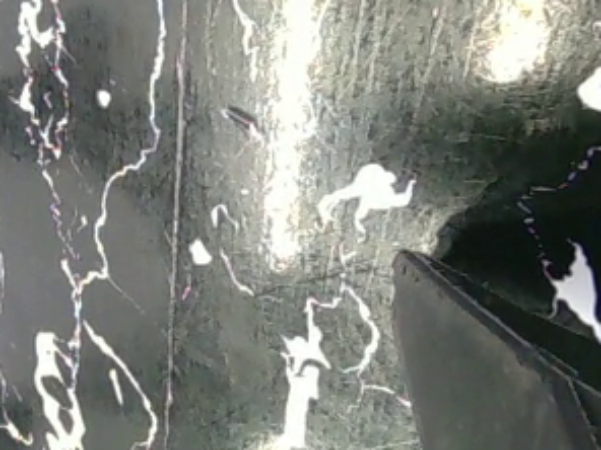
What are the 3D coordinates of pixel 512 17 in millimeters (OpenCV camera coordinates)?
(35, -35, 136)

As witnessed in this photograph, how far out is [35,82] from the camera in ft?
0.727

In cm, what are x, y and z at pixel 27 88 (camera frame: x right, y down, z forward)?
(-8.0, -4.0, 22.4)

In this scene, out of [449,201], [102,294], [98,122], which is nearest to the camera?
[449,201]

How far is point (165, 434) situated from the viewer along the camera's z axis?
230mm

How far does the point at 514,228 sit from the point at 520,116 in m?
0.020

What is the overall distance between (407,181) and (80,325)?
0.128 m

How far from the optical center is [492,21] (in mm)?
138

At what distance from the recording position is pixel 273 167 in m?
0.177

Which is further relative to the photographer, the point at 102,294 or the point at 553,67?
the point at 102,294

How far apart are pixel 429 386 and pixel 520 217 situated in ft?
0.115

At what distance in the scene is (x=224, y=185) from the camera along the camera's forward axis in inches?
7.38

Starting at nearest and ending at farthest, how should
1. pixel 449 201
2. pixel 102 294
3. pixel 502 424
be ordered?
1. pixel 502 424
2. pixel 449 201
3. pixel 102 294

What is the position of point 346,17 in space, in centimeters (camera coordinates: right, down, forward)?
(0.9, -4.0, 15.4)

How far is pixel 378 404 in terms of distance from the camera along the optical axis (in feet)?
0.584

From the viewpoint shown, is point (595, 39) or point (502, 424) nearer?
point (502, 424)

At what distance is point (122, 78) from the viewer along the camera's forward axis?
19.8cm

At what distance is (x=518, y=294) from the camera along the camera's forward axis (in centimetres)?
15.1

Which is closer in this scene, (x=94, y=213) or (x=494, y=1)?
(x=494, y=1)

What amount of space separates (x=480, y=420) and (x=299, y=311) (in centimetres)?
7.8

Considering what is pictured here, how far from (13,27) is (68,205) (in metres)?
0.055

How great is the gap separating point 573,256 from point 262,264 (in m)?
0.070

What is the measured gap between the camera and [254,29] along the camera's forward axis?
0.552 feet
